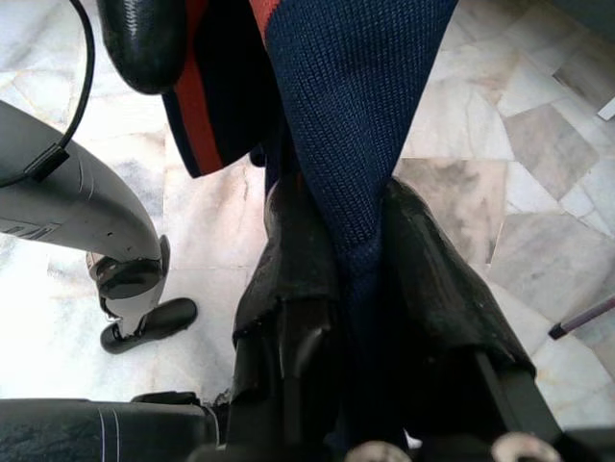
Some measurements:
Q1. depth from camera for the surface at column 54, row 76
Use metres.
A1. 1.01 m

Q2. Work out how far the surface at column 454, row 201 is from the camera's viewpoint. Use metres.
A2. 0.99 m

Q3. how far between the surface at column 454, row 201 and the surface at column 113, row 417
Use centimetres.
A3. 91 cm

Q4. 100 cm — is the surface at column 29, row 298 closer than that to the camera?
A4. Yes

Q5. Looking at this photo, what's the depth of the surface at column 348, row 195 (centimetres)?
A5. 7 cm

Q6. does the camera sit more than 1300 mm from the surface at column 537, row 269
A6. No

